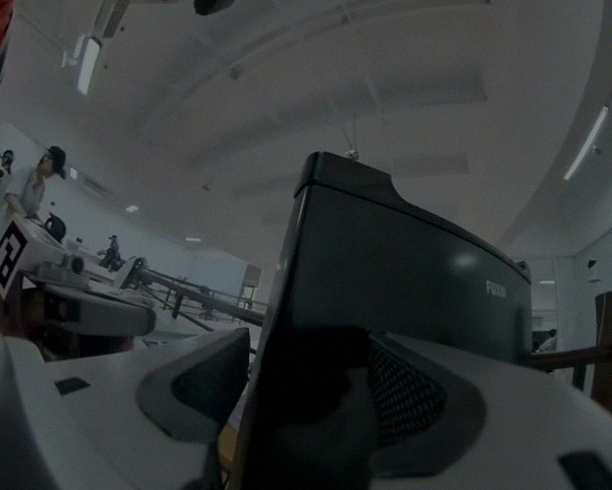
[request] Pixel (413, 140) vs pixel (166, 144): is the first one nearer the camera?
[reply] yes
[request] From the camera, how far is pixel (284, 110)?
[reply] 2.61 meters
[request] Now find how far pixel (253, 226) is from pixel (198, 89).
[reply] 4.46 meters
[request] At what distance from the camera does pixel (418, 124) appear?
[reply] 2.37 meters
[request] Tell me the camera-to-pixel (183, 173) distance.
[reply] 4.30 meters
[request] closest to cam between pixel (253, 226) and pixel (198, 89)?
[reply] pixel (198, 89)
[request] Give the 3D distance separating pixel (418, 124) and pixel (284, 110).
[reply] 2.02 meters
